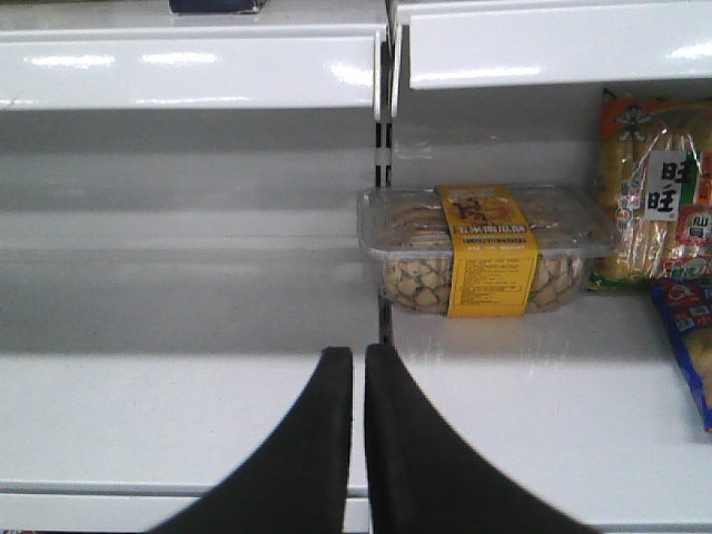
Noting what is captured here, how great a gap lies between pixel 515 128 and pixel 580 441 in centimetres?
32.8

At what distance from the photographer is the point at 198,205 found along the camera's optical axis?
65.6cm

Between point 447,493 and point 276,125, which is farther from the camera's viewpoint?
point 276,125

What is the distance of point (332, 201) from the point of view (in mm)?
647

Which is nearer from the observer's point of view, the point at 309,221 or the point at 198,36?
the point at 198,36

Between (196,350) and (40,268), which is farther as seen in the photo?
(40,268)

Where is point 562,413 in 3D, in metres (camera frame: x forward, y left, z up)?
(0.434, -0.160, -0.129)

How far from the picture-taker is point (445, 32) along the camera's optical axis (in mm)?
216

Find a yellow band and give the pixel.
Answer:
(484,250)

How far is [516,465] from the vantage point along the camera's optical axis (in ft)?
1.28

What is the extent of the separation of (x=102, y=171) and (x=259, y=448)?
640 millimetres

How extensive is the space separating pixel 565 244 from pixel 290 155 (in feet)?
1.01

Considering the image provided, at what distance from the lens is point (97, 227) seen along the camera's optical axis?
67.6 cm

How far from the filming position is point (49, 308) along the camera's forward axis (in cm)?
58.7

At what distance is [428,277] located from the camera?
1.698 ft

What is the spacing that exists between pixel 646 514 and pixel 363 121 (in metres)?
0.43

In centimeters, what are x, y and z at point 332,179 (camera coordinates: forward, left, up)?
(63.4, 2.9, 8.0)

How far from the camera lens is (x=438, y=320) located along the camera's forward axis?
1.771 ft
